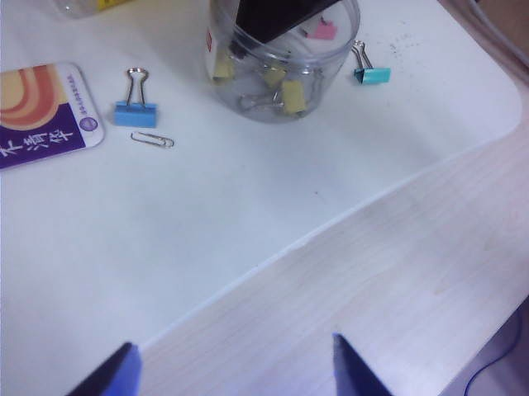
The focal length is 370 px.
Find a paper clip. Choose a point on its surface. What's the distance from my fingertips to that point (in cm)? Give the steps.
Where the fingertips would meet: at (234, 349), depth ≈ 9.5 cm
Paper clip: at (153, 139), depth ≈ 25.4 cm
Ahead = object depth − fingertip depth = 25.4 − 9.5 = 15.9 cm
Right of the fingertips ≈ -7.1 cm
Down from the fingertips ≈ -7.9 cm
Straight-line distance = √(ahead² + right² + down²) = √(15.9² + (-7.1)² + (-7.9)²) = 19.1 cm
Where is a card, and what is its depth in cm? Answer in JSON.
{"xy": [41, 111], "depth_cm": 23.9}
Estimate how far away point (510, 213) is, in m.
0.383
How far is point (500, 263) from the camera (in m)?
0.355
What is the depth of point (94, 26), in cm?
27.8
